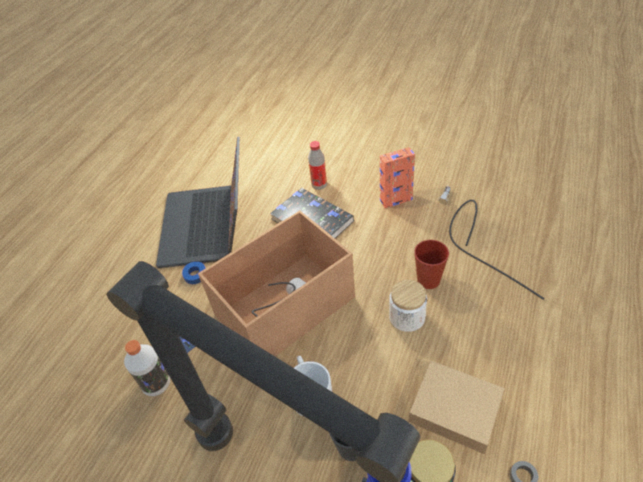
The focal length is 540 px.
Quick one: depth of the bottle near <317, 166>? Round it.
1.6 m

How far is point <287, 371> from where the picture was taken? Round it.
0.7 m

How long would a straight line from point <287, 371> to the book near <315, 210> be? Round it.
0.9 m

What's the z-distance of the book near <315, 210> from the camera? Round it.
1.6 m

